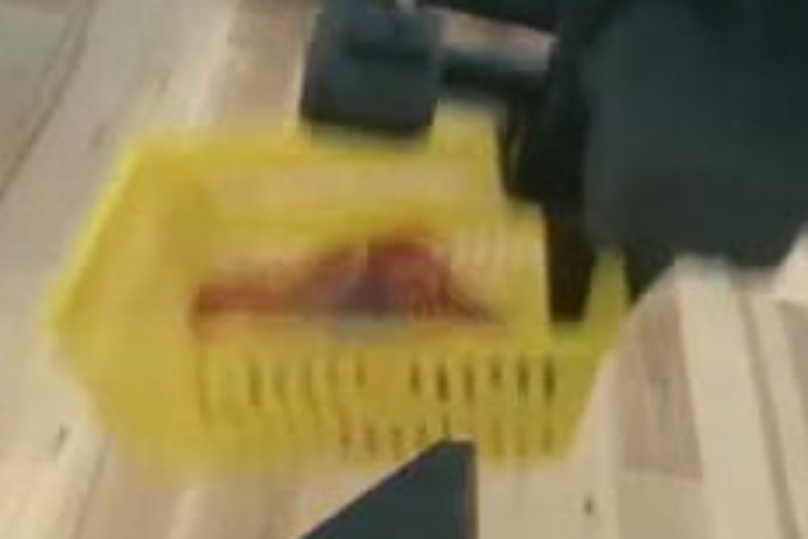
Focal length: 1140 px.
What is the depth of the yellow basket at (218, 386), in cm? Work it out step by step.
True size ≈ 15.0 cm
Opposite edges: (53, 300), (623, 285)
Size in the image = sqrt((623 - 53)^2 + (300 - 285)^2) = 570 px
Depth = focal length * true size / size in the image = 1140 * 15.0 / 570 = 30.0 cm
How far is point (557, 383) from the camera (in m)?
0.30
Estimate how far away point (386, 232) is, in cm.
33.2
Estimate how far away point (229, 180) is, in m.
0.34
